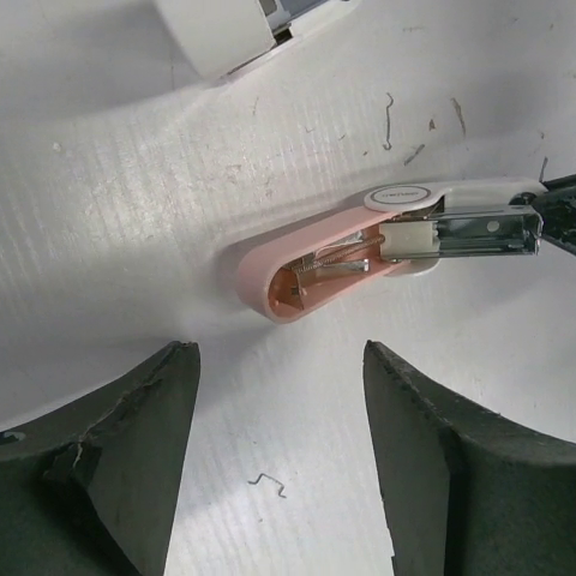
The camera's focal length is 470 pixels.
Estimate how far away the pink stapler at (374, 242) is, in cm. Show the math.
True size ≈ 10.5 cm
Edges: (236, 281), (530, 200)
Apparent size = √((530 - 236)² + (281 - 200)²) = 305 px
Distance from the camera = focal length × true size / apparent size = 470 × 10.5 / 305 = 16.2 cm
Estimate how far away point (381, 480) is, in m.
0.122
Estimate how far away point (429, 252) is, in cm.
16.5
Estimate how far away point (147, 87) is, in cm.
13.7
